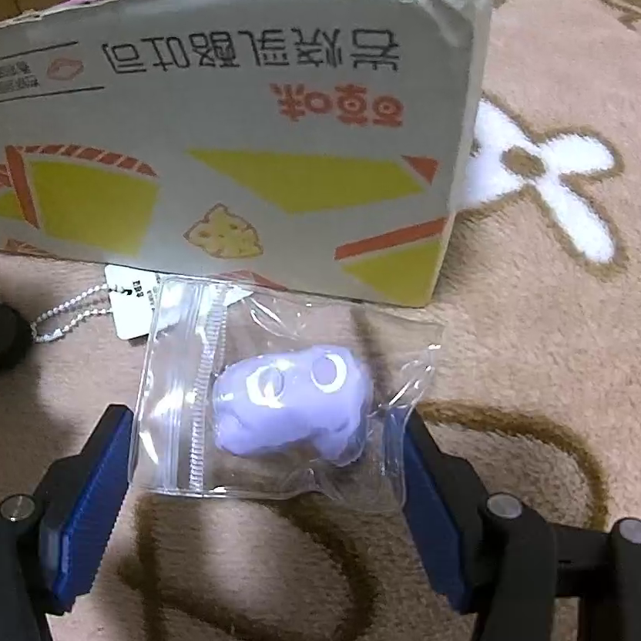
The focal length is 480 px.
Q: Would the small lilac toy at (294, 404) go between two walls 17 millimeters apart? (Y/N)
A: N
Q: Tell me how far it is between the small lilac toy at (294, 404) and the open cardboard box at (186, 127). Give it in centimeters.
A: 7.4 centimeters
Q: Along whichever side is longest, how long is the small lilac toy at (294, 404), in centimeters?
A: 4.5 centimeters
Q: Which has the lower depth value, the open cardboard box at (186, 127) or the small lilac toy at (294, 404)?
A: the open cardboard box
